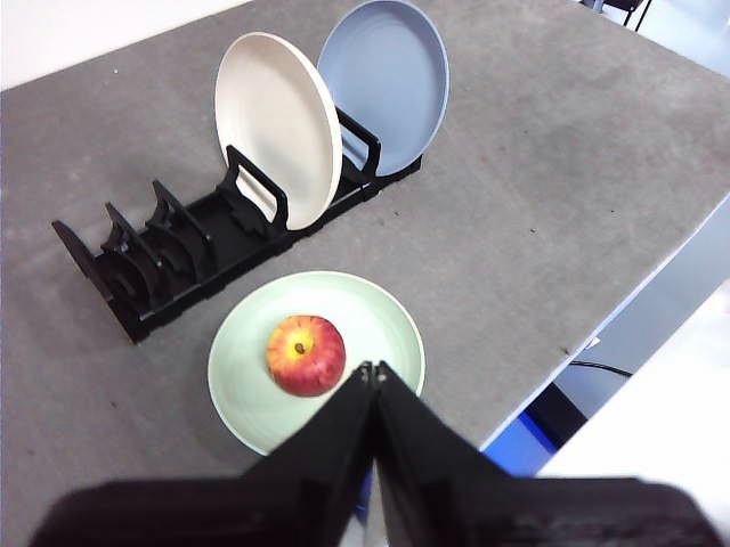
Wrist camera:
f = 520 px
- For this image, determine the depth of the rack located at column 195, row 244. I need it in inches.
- 22 in.
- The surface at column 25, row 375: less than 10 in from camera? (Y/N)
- N
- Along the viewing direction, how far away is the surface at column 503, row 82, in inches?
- Somewhere near 32 in.
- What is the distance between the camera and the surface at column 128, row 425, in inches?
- Approximately 18 in.
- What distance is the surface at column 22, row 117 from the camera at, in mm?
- Somewhere near 700 mm.
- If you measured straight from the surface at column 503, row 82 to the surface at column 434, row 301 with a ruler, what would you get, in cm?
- approx 43 cm
